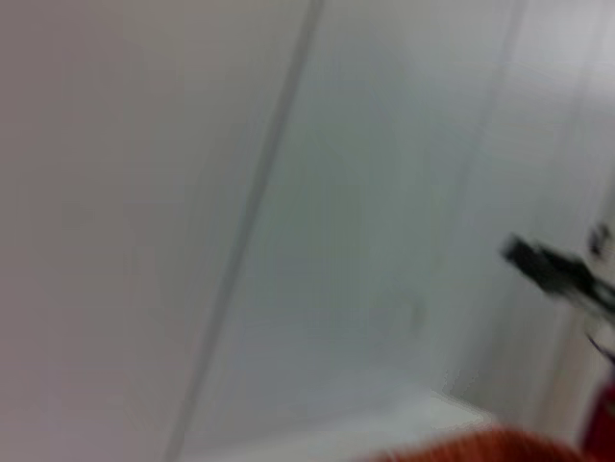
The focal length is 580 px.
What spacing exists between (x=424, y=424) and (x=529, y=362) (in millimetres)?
431

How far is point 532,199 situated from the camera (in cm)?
100.8

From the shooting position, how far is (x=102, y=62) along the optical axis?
1.255ft

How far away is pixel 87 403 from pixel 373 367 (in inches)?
16.31

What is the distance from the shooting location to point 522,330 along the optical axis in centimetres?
113.2

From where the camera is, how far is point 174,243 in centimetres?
47.9

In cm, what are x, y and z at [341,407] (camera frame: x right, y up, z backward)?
(5.3, -22.6, -76.3)

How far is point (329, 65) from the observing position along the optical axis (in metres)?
0.548

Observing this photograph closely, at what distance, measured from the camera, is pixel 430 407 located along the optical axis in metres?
0.953

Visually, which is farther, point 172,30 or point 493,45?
point 493,45

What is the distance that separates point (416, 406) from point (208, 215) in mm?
580

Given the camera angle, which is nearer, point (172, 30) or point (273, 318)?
point (172, 30)

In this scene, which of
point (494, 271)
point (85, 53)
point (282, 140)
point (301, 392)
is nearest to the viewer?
point (85, 53)

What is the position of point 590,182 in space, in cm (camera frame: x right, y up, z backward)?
(58.3, 10.3, -119.1)

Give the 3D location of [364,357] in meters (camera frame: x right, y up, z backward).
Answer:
(0.083, -0.163, -0.769)

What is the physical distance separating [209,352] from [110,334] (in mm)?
113

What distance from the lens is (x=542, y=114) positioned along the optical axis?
931mm

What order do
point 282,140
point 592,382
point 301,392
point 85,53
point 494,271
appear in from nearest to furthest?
point 85,53 → point 282,140 → point 301,392 → point 494,271 → point 592,382

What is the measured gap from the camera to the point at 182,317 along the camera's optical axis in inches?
20.50

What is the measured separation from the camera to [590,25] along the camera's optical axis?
95.8 centimetres

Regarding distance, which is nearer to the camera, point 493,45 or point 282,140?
point 282,140

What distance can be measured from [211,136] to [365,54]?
7.91 inches

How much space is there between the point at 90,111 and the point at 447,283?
2.037 feet
